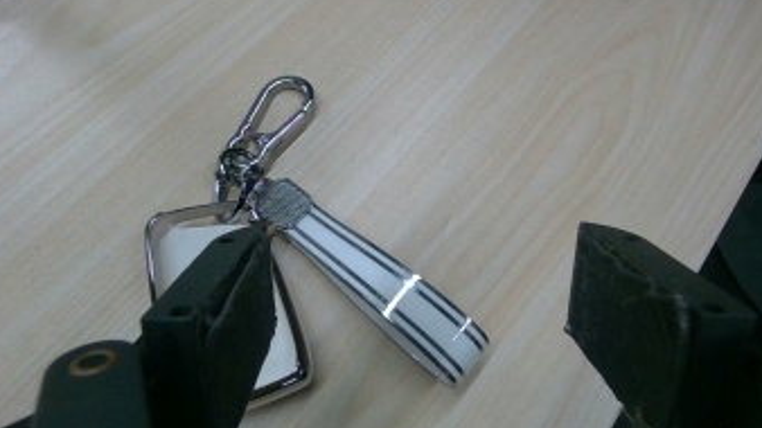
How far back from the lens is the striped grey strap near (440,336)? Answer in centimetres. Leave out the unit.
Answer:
14
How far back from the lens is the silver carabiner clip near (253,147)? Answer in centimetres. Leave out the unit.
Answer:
18
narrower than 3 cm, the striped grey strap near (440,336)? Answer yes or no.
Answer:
yes
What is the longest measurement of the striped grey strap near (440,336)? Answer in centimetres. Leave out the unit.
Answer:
9
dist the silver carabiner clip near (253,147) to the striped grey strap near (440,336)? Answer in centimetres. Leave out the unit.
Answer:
10
